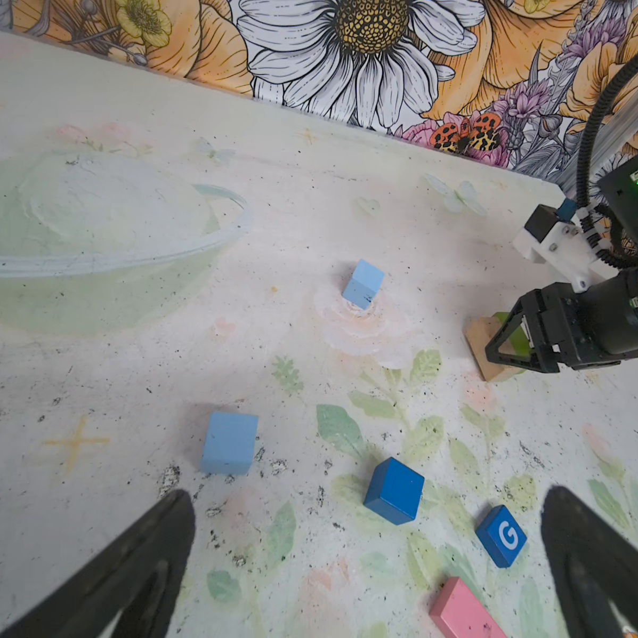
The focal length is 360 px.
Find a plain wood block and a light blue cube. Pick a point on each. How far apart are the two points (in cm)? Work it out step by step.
Plain wood block: pixel (481, 330), depth ≈ 38.7 cm
Light blue cube: pixel (228, 452), depth ≈ 22.7 cm
Difference in the image plane ≈ 21.7 cm
Depth difference = 38.7 − 22.7 = 16.0 cm
Total distance = √(difference in the image plane² + depth difference²) = √(21.7² + 16.0²) = 27.0 cm
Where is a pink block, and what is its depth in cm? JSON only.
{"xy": [459, 614], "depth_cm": 24.4}
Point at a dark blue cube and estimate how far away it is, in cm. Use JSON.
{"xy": [395, 485], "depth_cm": 25.8}
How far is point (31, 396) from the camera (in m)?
0.227
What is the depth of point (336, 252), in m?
0.406
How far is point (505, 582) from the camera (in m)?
0.282
